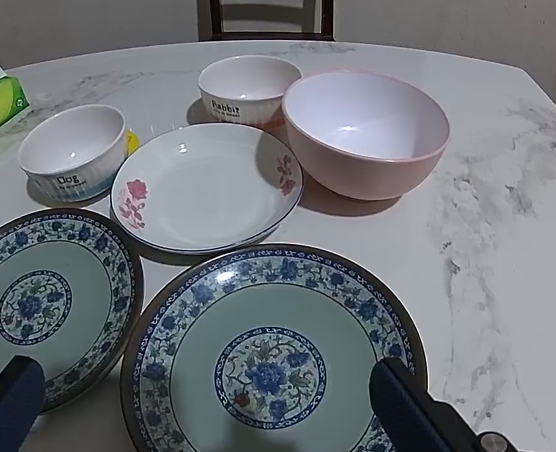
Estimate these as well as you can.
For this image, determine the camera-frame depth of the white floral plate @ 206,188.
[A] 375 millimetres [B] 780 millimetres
A
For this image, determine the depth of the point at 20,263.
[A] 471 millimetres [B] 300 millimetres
B
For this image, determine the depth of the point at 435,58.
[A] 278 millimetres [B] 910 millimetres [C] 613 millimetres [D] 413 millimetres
C
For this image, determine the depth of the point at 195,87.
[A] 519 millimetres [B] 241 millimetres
A
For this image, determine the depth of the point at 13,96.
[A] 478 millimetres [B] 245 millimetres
A
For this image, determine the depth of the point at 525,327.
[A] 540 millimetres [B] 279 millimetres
B
